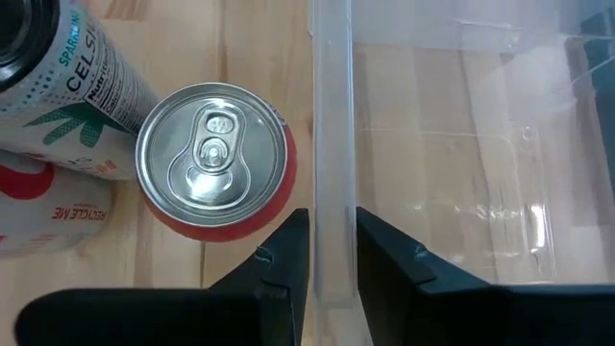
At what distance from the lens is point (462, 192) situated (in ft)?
0.85

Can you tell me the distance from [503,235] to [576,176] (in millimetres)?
96

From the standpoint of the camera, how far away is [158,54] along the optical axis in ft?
0.79

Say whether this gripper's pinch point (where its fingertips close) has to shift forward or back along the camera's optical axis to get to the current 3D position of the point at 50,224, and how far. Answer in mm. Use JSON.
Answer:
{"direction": "forward", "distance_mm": 43}

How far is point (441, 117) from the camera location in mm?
269

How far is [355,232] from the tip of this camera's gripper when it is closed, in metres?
0.01

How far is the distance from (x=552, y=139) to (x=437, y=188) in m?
0.13

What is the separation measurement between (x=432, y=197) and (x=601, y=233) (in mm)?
163

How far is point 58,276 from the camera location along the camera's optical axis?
20.4cm

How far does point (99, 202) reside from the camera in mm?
197

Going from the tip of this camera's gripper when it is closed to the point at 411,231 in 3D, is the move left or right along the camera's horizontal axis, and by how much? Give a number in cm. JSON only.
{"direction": "right", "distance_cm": 7.5}

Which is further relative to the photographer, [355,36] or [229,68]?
[355,36]

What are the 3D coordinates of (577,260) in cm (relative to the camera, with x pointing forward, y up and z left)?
(26.6, -7.7, -23.6)

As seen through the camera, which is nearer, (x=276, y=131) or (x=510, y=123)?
(x=276, y=131)

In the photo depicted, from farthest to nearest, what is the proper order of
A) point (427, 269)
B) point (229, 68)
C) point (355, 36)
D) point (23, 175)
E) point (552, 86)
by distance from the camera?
point (552, 86), point (355, 36), point (229, 68), point (23, 175), point (427, 269)

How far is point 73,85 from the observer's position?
92 mm

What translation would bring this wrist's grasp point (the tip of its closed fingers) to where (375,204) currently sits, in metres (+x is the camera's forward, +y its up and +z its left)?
(0.138, -0.007, -0.045)

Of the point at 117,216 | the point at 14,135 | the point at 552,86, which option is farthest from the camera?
the point at 552,86

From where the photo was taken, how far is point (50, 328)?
36 millimetres

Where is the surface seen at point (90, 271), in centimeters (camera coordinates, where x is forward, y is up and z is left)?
(20.8, -6.7, 14.4)

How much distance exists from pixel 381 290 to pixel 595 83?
366 mm

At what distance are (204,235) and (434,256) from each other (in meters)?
0.08

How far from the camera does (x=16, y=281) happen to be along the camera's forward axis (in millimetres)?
200

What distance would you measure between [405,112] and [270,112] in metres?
0.18

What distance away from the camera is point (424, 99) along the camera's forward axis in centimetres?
26.9

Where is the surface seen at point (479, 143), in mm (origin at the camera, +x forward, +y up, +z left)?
(270, 25, -153)

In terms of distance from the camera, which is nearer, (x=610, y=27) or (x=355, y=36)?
(x=355, y=36)
